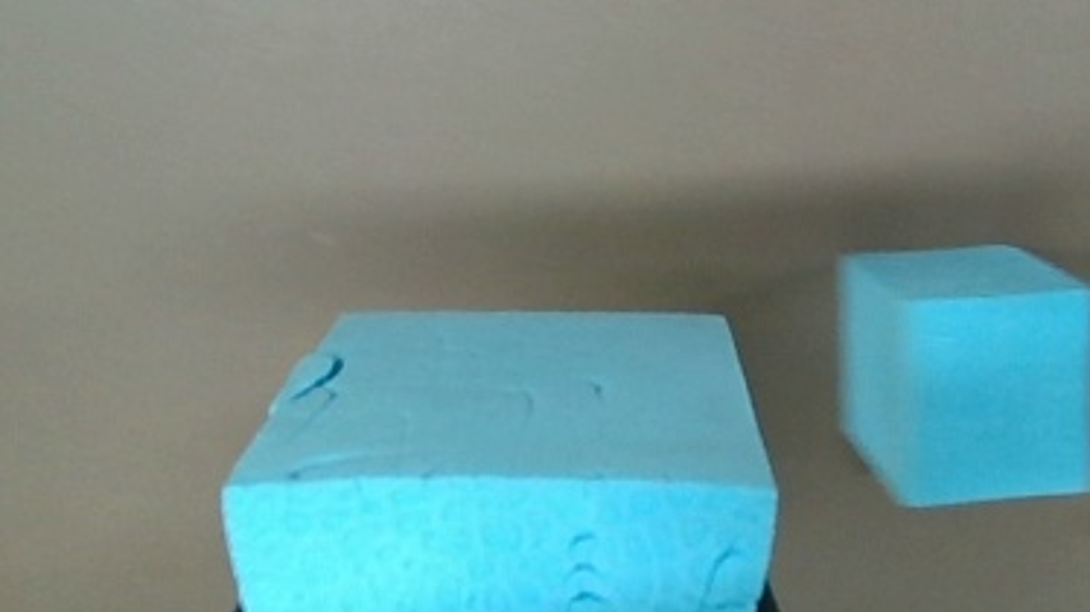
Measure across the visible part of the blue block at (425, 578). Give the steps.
Real size ~ 5.8 cm
Opposite edges: (237, 578), (765, 578)
Size in the image = 765 - 237 = 528 px
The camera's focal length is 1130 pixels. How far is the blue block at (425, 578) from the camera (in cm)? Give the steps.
Depth = focal length * real size / size in the image = 1130 * 5.8 / 528 = 12.4 cm
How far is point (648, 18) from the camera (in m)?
0.359
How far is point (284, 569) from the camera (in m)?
0.123
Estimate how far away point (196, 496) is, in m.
0.370
